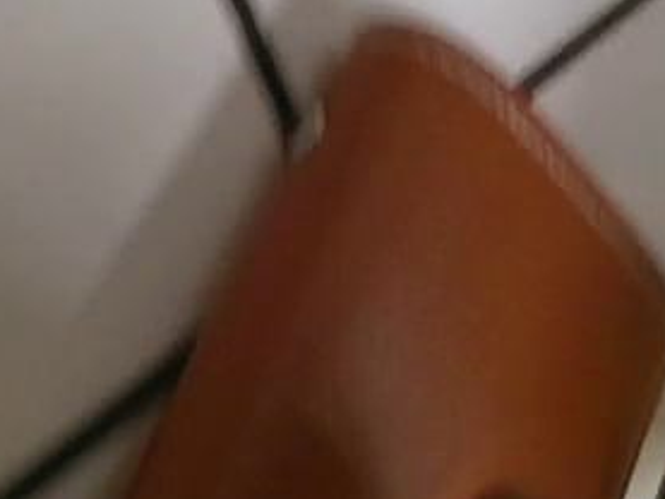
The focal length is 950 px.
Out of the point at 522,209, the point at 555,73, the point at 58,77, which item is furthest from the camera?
the point at 555,73

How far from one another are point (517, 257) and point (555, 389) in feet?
0.064

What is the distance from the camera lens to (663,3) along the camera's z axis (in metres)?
0.163

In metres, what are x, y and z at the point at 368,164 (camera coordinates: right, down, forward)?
(0.004, -0.009, 0.103)

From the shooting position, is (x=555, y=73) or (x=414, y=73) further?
(x=555, y=73)

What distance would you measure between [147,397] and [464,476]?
0.039 meters

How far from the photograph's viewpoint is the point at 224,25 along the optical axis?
0.106 m

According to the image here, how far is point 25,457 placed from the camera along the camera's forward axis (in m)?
0.095

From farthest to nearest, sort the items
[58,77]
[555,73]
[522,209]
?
[555,73]
[522,209]
[58,77]

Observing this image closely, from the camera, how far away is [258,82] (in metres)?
0.110

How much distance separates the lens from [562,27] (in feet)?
0.477

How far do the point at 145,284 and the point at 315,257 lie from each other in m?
0.019

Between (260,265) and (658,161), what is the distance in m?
0.091

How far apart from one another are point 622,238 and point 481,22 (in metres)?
0.036

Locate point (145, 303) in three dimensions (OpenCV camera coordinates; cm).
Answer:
(-2.0, 0.6, 10.3)

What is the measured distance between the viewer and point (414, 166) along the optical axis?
0.106 meters

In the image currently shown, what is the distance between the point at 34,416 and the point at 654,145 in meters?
0.114

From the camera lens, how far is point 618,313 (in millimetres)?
133

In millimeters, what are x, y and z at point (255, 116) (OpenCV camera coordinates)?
(-9, -16, 110)

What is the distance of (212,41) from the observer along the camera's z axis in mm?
105

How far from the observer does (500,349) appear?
0.385ft

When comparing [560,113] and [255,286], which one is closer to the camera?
[255,286]
